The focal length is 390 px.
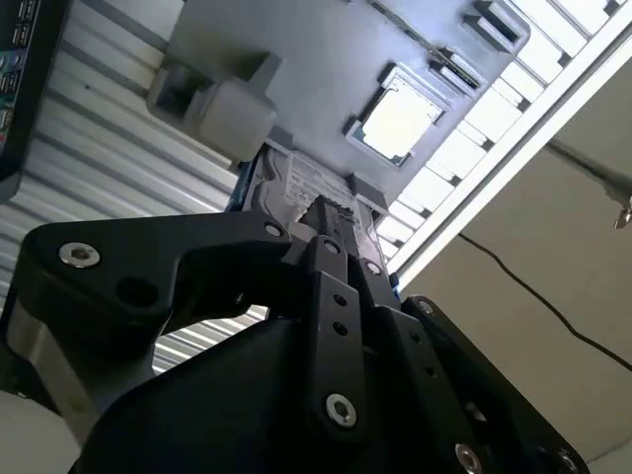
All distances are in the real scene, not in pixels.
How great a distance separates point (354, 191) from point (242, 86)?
0.158m

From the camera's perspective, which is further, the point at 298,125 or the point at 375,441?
the point at 298,125

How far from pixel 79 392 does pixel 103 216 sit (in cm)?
34.1

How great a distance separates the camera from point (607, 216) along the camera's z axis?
1237 millimetres

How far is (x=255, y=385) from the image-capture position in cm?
7.1

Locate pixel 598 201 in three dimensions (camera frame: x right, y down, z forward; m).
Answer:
(0.889, -0.103, 1.208)

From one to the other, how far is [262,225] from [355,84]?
8.73 inches

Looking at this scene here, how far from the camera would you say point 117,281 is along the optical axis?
7.1 centimetres

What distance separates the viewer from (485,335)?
1.557 m

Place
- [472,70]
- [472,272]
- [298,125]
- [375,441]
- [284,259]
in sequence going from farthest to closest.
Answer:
[472,272] → [298,125] → [472,70] → [284,259] → [375,441]

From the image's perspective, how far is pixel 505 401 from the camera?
0.088 m

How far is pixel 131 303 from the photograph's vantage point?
0.239ft

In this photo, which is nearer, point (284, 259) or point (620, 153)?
point (284, 259)

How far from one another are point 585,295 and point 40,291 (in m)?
1.712

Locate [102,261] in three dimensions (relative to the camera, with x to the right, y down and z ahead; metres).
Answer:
(-0.040, 0.005, 0.073)

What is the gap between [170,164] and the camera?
1.098ft

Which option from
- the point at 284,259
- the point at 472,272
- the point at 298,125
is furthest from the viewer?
the point at 472,272

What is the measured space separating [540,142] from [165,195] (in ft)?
1.078

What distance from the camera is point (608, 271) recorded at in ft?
4.420

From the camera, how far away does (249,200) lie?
210mm

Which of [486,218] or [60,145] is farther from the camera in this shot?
[486,218]

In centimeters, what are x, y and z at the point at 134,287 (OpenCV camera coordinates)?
(-3.4, 1.0, 7.4)

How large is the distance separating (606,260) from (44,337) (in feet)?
5.375
